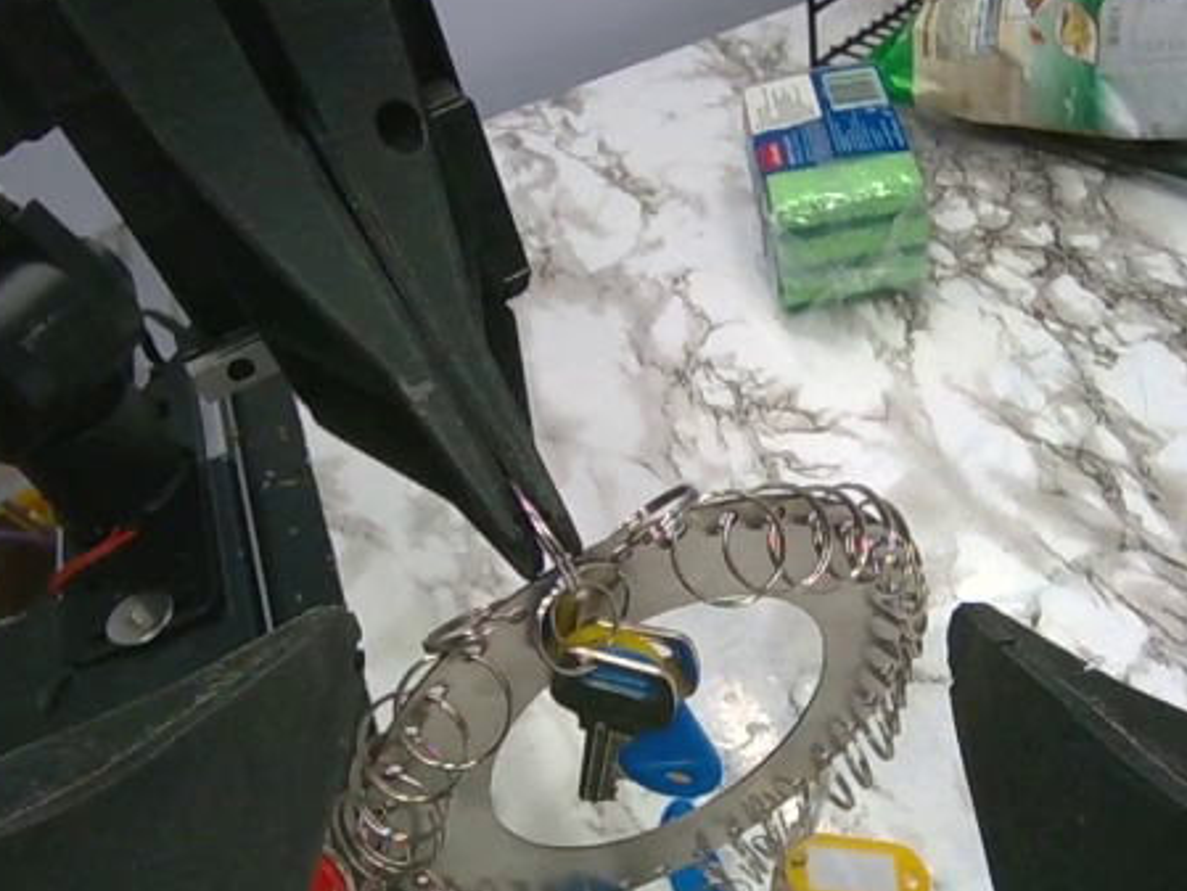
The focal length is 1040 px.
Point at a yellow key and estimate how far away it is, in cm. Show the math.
Pixel: (855, 873)
Edge pixels: (785, 866), (929, 883)
Apparent span = √((929 - 785)² + (883 - 866)²) = 145 px
Actual span ≈ 4.6 cm
Distance = focal length × actual span / apparent span = 1040 × 4.6 / 145 = 33.0 cm
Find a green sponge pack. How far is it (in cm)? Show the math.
Pixel: (844, 199)
Edge pixels: (762, 198), (919, 170)
Apparent span = √((919 - 762)² + (198 - 170)²) = 159 px
Actual span ≈ 7.3 cm
Distance = focal length × actual span / apparent span = 1040 × 7.3 / 159 = 47.7 cm
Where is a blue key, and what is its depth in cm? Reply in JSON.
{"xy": [672, 760], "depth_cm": 21.9}
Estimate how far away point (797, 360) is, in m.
0.504
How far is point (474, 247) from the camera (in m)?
0.222
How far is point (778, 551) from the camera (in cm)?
20.6
